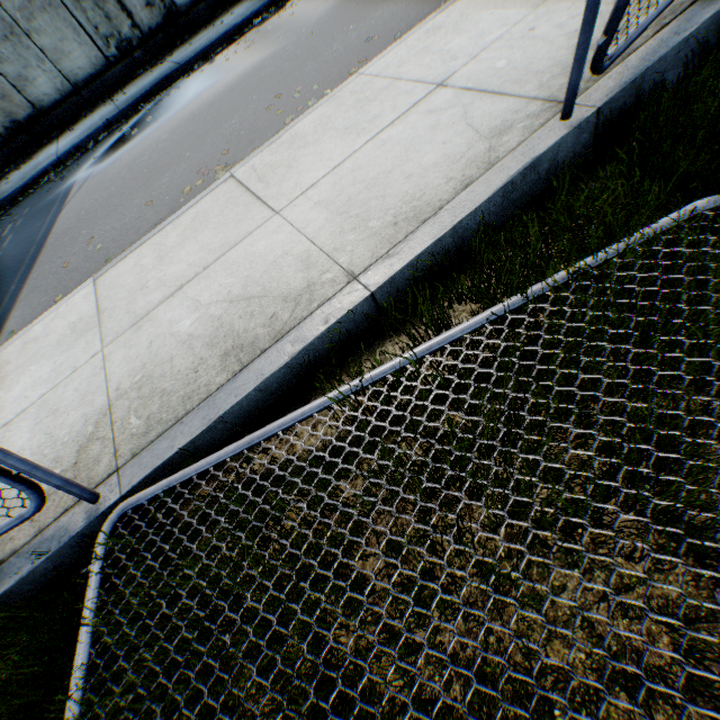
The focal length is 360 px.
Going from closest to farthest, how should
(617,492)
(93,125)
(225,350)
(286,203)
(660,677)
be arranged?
(660,677), (617,492), (225,350), (286,203), (93,125)

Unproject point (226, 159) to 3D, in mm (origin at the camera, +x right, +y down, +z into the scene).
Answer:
(-1807, -2722, 4879)

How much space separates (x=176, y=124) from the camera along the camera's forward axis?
6.90 m

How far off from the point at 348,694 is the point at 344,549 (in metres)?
0.48

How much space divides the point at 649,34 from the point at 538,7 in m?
1.36

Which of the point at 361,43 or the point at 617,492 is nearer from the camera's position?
the point at 617,492

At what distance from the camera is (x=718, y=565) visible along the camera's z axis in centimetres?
102

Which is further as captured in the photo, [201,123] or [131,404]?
[201,123]

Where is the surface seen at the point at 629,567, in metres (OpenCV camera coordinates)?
(0.93, 0.72, 1.25)

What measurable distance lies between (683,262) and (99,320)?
4220 millimetres

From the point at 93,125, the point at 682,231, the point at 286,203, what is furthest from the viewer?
the point at 93,125

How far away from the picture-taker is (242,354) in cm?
233

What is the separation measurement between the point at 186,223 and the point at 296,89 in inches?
122

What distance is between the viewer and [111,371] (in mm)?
2812

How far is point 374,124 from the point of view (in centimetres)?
333

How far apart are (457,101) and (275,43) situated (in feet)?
21.6

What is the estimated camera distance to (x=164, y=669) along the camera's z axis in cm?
143

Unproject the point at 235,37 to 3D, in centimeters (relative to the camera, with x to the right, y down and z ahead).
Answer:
(-314, -814, 909)

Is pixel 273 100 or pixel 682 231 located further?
pixel 273 100

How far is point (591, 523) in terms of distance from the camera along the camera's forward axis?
4.43 feet

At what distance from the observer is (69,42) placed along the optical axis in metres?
9.70

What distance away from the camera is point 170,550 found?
1.74m

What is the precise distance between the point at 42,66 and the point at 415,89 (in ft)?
40.4
